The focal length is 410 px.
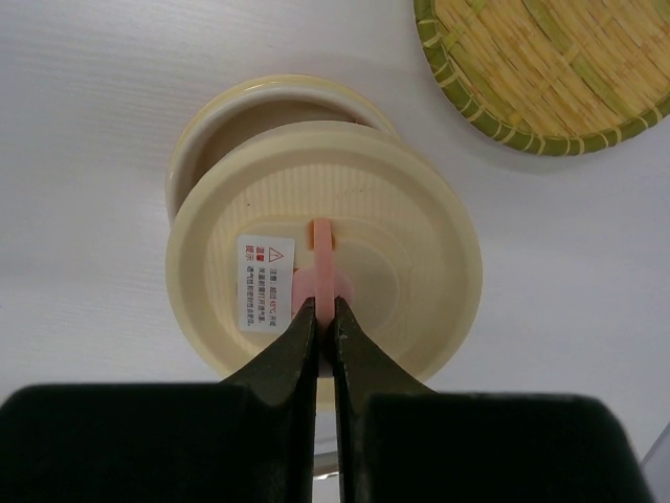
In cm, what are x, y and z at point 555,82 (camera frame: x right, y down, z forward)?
(11.5, -9.0, 21.2)

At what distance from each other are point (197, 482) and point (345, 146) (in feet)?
0.364

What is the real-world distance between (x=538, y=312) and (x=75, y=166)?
302 millimetres

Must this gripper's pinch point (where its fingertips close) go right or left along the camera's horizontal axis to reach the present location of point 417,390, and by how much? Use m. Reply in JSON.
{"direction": "right", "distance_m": 0.019}

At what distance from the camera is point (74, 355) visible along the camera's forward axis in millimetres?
260

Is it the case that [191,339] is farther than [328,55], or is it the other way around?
[328,55]

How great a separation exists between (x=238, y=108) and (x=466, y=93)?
0.113m

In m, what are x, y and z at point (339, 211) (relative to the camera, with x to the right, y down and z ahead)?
(0.002, -0.015, 0.141)

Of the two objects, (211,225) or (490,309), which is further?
(490,309)

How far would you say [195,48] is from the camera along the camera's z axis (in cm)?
19.8

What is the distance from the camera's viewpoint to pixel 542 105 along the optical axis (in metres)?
0.213

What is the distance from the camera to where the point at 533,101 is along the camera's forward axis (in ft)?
0.696

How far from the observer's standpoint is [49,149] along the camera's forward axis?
0.209 m

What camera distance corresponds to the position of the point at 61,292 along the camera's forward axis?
0.792 ft

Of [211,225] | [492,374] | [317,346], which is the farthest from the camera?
[492,374]

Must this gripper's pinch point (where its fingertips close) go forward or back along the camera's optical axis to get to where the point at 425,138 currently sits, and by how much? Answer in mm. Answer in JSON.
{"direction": "forward", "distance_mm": 80}

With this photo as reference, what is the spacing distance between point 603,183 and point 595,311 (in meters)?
0.097

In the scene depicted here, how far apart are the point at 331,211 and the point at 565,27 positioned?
16.8 cm

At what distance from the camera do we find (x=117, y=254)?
0.236 metres

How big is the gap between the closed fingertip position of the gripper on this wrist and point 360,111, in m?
0.082

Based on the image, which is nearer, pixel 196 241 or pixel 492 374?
pixel 196 241

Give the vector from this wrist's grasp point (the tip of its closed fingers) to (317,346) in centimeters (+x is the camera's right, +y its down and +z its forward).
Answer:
(-0.1, 0.2, -4.7)

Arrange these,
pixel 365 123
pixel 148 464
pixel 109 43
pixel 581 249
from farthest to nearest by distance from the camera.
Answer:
pixel 581 249
pixel 109 43
pixel 365 123
pixel 148 464

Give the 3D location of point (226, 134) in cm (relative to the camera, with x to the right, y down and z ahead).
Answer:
(-4.5, -5.0, 17.1)

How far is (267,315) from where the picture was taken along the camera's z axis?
0.153 metres

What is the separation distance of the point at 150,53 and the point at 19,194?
0.104 m

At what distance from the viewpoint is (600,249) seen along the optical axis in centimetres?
27.2
